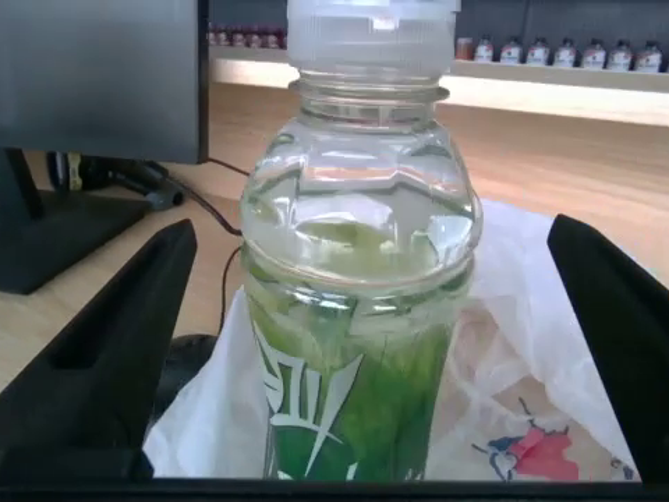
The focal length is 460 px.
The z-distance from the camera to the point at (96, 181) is 60 cm.
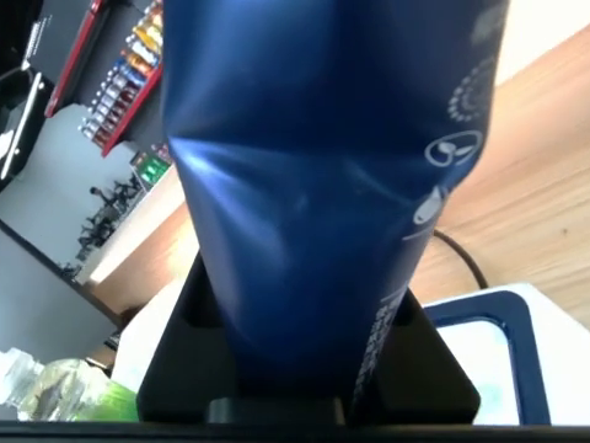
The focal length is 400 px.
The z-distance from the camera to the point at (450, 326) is 21 cm.
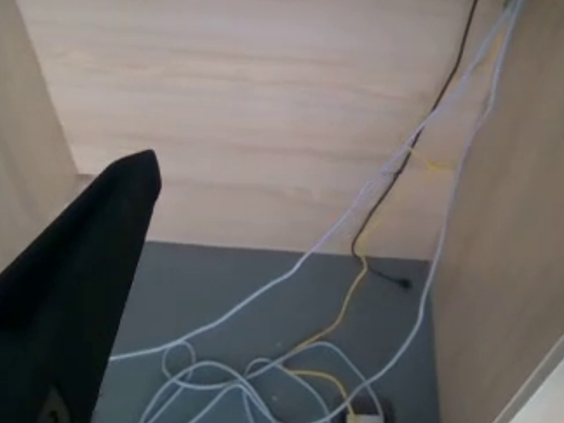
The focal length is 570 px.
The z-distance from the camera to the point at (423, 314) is 125 cm.
